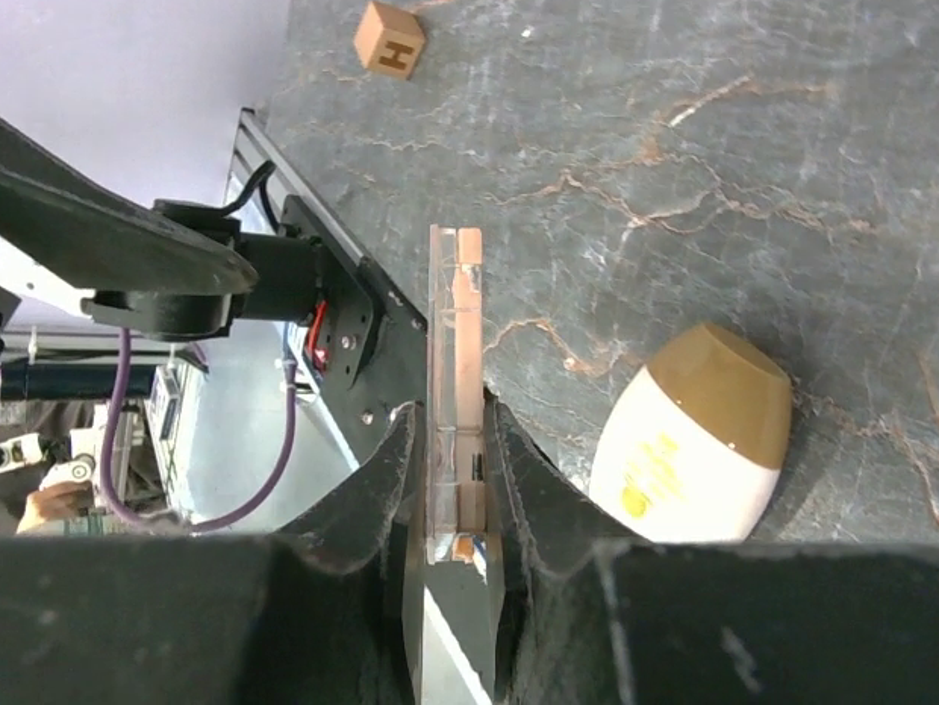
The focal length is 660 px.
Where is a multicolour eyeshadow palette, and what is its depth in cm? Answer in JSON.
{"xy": [455, 334], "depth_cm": 14.4}
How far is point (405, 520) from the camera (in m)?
0.082
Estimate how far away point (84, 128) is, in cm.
64.5
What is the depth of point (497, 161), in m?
0.330
